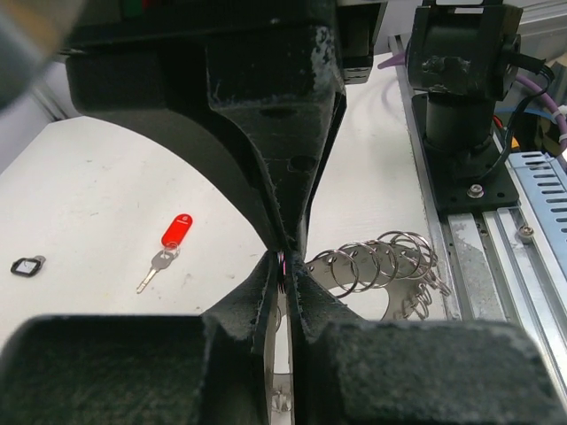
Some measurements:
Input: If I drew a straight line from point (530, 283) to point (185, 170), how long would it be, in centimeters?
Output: 40.6
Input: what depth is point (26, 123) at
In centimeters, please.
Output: 70.4
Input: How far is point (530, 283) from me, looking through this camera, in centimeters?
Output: 26.5
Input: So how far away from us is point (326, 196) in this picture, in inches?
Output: 14.9
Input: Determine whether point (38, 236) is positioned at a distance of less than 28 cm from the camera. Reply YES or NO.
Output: NO
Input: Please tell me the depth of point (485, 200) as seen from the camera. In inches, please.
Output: 12.5
